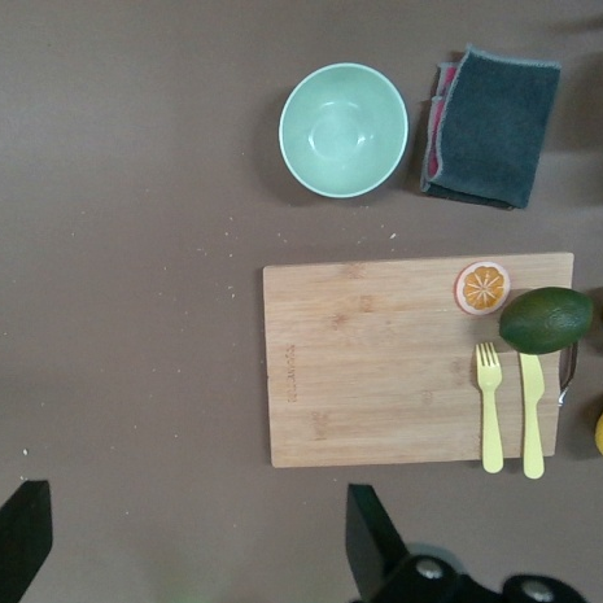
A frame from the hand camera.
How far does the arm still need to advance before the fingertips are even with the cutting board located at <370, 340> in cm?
roughly 38.7 centimeters
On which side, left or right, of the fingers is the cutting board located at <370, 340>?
right
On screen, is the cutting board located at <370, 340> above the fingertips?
yes
